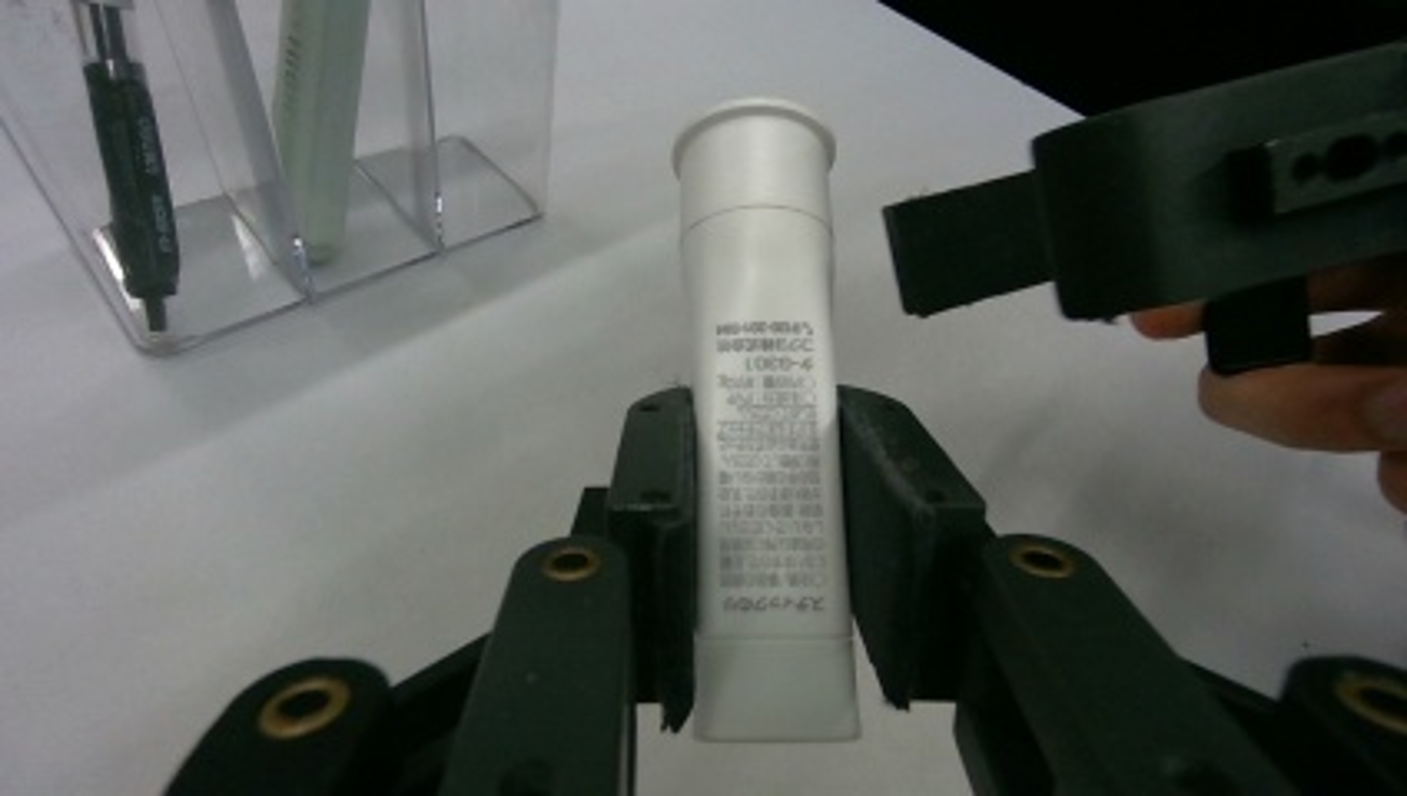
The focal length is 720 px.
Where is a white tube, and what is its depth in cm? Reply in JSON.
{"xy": [764, 449], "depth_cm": 8.4}
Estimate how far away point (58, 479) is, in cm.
16.1
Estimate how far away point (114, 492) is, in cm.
16.1
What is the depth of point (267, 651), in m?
0.15
